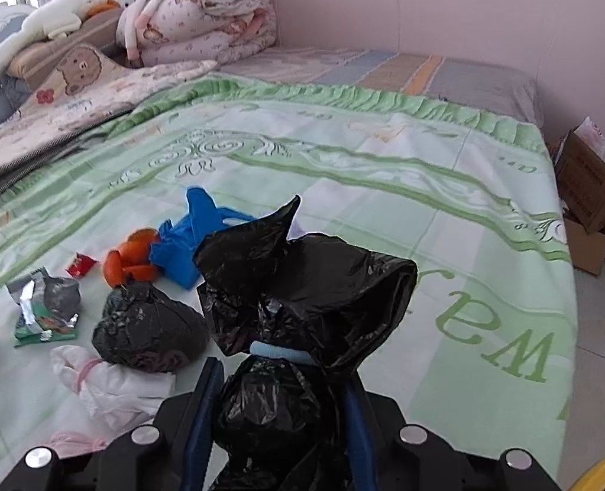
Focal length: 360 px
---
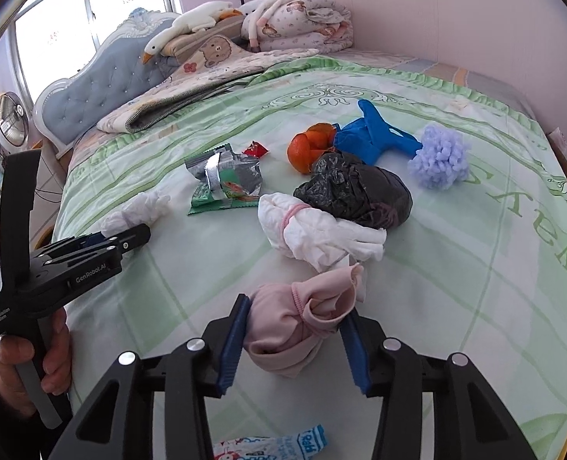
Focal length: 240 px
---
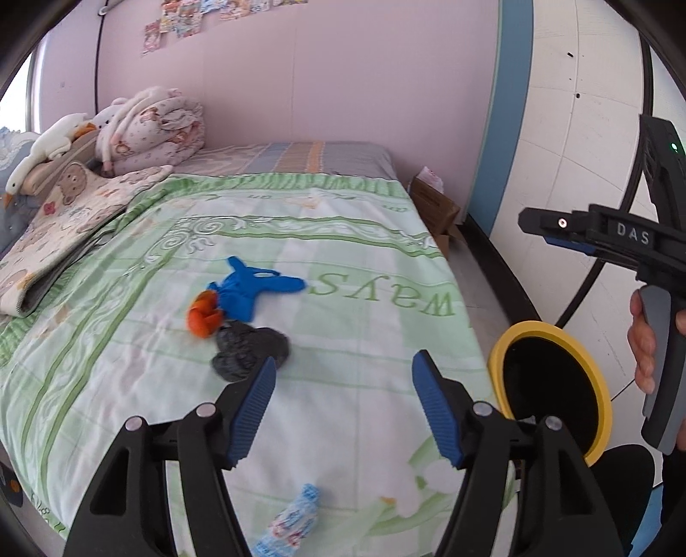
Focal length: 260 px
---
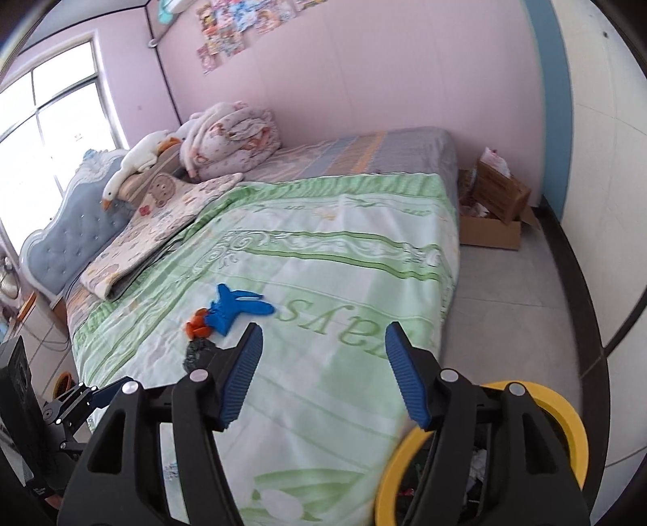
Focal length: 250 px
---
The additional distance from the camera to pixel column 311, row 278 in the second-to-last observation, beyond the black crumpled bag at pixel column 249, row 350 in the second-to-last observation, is 16 cm.
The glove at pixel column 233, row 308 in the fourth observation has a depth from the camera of 42 cm.
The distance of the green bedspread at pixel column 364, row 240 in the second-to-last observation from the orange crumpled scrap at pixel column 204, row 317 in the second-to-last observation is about 33 cm.
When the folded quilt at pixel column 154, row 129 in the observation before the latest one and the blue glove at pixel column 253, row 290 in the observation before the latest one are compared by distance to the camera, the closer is the blue glove.
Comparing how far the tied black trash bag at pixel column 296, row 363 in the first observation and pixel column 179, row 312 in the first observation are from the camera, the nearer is the tied black trash bag at pixel column 296, row 363 in the first observation.
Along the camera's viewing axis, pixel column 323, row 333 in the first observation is 11 cm out.
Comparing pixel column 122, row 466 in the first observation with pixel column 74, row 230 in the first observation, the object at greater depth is pixel column 74, row 230 in the first observation.
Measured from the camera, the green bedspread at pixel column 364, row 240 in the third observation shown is 50 cm away.
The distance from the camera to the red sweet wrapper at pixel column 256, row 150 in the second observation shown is 27 cm.
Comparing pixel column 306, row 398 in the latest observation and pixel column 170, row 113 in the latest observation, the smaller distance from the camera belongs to pixel column 306, row 398 in the latest observation.
